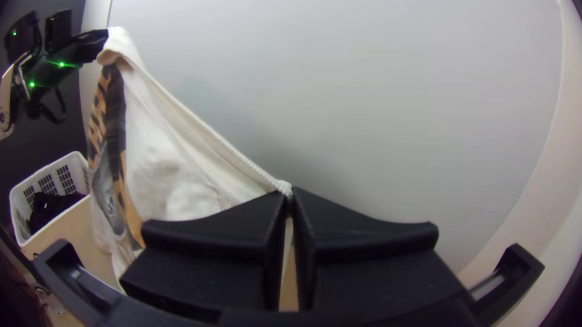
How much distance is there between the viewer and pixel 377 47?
0.140 metres

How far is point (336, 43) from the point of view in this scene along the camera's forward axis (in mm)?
146

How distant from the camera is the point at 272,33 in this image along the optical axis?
0.511 ft

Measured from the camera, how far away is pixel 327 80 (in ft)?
0.495

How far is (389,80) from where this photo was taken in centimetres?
14.1

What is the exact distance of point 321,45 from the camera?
14.9 centimetres

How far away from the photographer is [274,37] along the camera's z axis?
156mm

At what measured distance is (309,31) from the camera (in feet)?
0.490

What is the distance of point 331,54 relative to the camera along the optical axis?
0.148m

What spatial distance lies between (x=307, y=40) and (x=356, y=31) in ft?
0.132

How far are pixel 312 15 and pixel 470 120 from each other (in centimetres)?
15.7

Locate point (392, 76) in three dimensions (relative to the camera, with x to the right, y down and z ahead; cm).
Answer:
(7.7, -4.7, 14.0)

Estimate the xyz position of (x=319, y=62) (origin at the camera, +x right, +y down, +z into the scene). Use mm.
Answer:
(21, -59, 151)

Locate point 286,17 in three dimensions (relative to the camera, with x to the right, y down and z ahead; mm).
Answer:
(-4, -100, 151)
